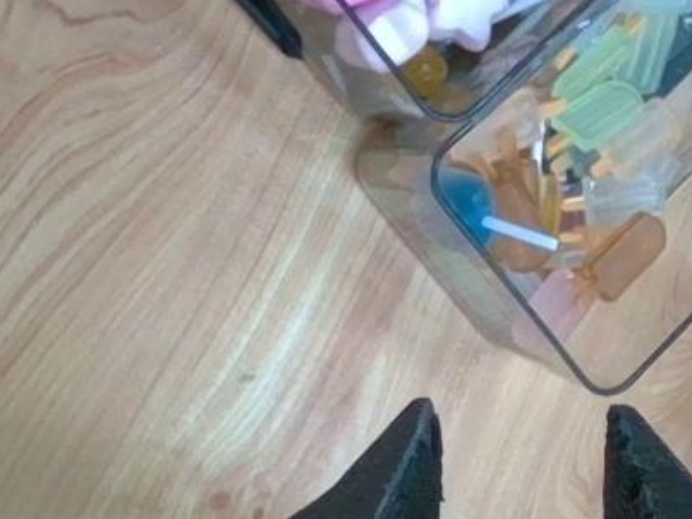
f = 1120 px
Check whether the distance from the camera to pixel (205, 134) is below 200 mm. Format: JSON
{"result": false}
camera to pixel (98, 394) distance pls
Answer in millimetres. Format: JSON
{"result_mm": 298}
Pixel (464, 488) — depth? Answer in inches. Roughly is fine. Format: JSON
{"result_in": 13}
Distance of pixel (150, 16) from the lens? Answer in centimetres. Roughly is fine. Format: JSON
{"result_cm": 29}
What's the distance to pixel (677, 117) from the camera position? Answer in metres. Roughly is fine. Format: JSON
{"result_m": 0.34}
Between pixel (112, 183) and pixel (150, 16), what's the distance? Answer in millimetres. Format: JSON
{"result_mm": 43}
